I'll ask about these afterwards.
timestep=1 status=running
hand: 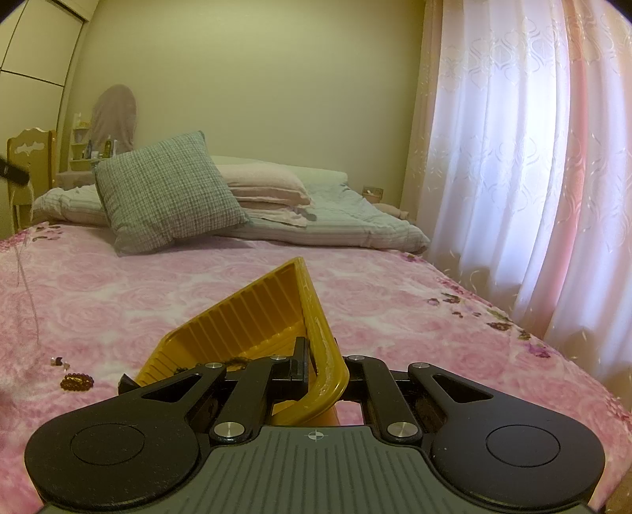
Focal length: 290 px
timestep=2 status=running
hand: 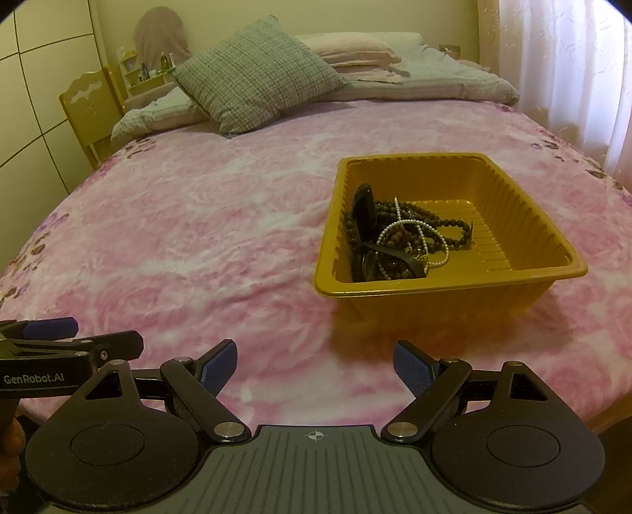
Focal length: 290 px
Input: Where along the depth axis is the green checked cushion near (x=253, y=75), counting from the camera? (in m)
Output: Maybe 0.674 m.
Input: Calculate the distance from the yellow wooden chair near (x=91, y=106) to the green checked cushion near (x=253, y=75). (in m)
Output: Straight line: 1.073 m.
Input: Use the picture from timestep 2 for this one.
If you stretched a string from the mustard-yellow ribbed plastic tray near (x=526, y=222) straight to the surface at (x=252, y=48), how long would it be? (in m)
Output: roughly 0.848 m
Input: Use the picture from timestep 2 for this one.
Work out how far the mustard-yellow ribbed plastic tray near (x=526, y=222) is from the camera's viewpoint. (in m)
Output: The depth is 0.235 m.
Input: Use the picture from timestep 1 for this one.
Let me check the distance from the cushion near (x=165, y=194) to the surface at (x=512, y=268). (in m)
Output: 1.420 m
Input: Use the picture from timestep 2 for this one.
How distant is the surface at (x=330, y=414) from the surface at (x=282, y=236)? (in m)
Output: It comes to 0.228 m.
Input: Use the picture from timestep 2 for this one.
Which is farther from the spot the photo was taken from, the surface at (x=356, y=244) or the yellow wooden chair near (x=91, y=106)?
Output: The yellow wooden chair near (x=91, y=106) is further away.
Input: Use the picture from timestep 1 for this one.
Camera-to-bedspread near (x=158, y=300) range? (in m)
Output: The camera is 0.484 m from the bedspread near (x=158, y=300).
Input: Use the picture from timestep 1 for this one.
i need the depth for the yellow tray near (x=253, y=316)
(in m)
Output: I'd estimate 0.341 m.
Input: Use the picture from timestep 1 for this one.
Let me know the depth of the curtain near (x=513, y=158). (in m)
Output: Maybe 1.140 m.
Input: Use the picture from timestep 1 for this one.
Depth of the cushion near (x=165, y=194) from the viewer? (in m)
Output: 0.715 m or so.
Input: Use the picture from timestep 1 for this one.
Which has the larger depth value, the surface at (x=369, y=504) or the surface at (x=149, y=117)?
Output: The surface at (x=149, y=117) is more distant.
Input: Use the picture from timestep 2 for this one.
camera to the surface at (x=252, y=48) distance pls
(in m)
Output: The depth is 0.671 m.
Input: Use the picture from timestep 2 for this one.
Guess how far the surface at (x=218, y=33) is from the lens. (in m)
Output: It's roughly 1.500 m from the lens.
